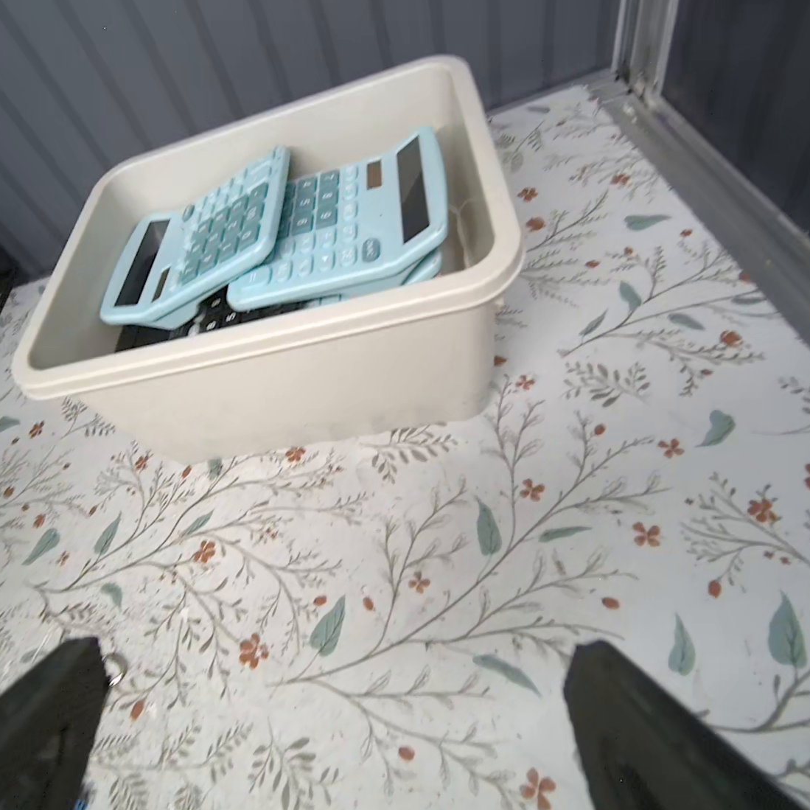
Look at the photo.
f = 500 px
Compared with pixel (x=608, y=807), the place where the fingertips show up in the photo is higher.
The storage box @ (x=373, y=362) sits 18.9 centimetres from the gripper's fingertips.
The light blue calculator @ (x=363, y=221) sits 26.6 centimetres from the gripper's fingertips.
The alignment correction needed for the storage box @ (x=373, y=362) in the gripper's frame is 1.6 centimetres to the right and 2.5 centimetres down.
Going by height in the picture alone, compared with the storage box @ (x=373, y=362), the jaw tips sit lower.
